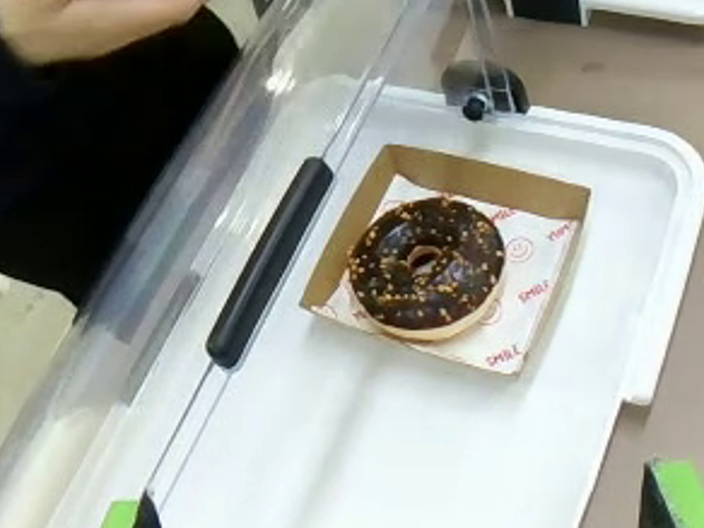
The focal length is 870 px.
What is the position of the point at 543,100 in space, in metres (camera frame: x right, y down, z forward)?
(0.134, -0.114, 0.593)

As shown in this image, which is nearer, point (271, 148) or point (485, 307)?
point (271, 148)

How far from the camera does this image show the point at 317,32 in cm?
42.5

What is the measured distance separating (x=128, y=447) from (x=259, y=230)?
10.3 cm

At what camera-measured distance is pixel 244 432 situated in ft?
1.694

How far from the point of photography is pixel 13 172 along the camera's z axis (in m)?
0.633

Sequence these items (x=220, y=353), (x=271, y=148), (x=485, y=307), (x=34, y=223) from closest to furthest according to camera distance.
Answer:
(x=220, y=353)
(x=271, y=148)
(x=485, y=307)
(x=34, y=223)

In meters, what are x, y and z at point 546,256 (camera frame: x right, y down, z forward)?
(0.117, -0.004, 0.519)

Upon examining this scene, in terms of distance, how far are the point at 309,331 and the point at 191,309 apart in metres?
0.189

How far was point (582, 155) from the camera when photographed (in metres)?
0.540

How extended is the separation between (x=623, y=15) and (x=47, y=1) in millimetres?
415

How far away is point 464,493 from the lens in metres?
0.462

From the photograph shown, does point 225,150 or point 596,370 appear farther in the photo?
point 596,370

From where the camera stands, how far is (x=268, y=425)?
0.514 metres

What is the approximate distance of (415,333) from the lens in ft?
1.613

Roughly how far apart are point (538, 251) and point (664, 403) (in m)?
0.120

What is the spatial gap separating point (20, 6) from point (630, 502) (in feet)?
1.355

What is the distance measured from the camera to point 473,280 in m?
0.501

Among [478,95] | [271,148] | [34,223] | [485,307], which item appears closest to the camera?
[271,148]

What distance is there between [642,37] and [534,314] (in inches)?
9.53

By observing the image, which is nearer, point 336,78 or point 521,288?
point 336,78

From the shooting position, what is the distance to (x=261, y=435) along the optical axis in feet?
1.680

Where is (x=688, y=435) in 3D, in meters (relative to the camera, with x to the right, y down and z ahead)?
(0.184, 0.095, 0.451)
